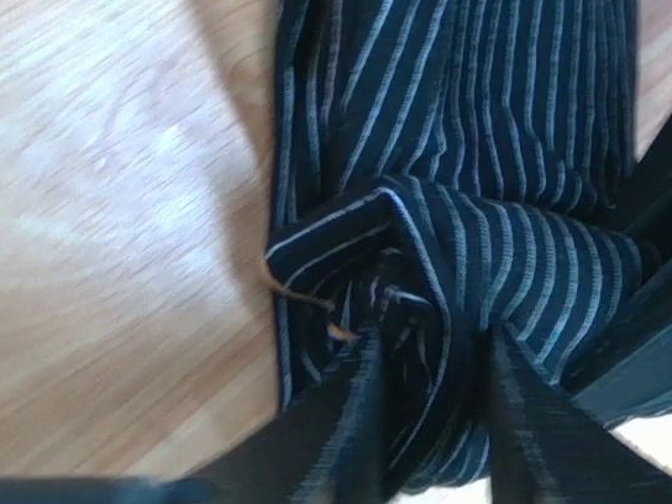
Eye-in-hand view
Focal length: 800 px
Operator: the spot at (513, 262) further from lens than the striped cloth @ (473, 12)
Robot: no
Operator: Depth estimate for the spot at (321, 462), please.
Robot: 87 mm
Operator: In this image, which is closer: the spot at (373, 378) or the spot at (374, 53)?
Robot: the spot at (373, 378)
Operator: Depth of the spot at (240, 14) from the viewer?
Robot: 144 mm
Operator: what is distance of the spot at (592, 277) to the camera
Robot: 140 mm
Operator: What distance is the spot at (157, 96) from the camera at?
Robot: 138 mm
